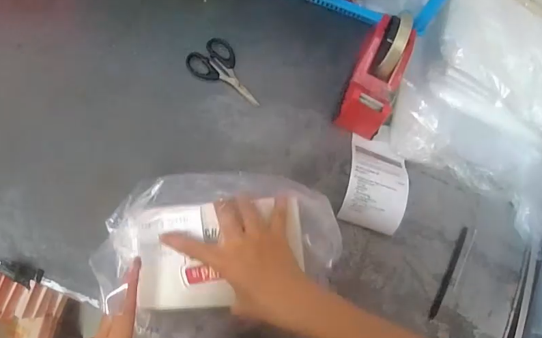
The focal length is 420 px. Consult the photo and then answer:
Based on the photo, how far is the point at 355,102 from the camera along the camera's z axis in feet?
1.691

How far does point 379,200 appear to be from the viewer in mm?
507

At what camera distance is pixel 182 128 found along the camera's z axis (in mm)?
535

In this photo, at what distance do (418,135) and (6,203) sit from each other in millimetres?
566

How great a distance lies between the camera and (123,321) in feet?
1.044

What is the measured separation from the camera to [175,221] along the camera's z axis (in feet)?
1.365

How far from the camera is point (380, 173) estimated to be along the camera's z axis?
1.714ft

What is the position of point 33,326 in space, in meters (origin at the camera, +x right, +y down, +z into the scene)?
(-0.598, 0.387, 0.884)

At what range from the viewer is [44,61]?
1.763 feet

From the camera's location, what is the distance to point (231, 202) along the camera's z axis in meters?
0.411

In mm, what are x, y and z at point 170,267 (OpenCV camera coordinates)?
(-104, 101, 417)

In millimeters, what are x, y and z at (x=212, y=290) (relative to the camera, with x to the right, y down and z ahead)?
(-59, 125, 416)

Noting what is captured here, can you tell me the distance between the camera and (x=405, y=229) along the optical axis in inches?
21.20

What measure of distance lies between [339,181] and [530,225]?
1.042 ft
